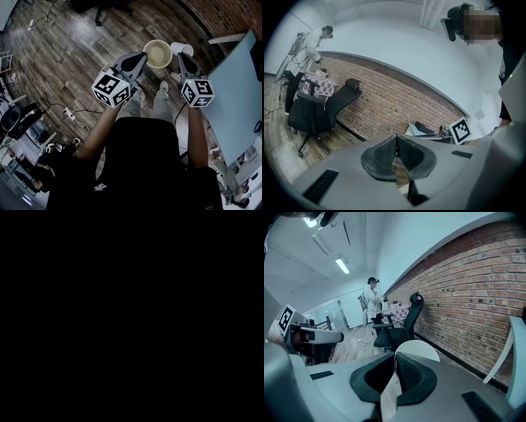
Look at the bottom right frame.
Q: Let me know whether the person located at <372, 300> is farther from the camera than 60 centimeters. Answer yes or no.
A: yes
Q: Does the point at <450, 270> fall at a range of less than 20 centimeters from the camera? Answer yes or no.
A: no
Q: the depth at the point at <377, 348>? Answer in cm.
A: 158.6 centimeters
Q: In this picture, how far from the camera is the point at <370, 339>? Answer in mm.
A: 2112 millimeters
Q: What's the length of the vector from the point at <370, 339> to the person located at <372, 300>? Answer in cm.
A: 132.1 centimeters
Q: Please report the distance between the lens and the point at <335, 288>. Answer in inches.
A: 124.0 inches
